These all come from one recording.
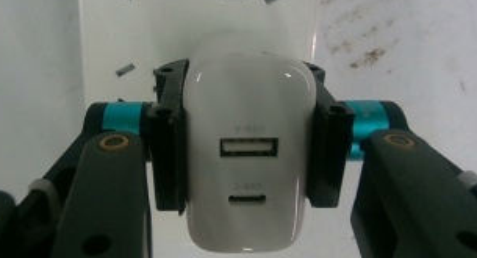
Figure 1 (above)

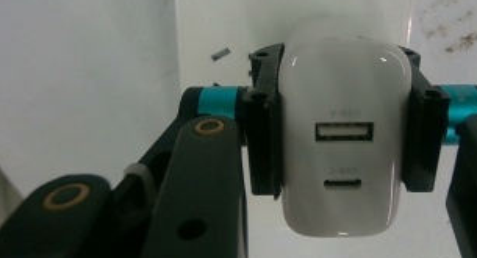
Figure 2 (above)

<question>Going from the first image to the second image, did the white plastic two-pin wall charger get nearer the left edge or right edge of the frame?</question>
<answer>right edge</answer>
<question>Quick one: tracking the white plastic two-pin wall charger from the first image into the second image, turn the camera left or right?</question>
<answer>right</answer>
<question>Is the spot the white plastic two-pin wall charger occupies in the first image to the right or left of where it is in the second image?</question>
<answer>left</answer>
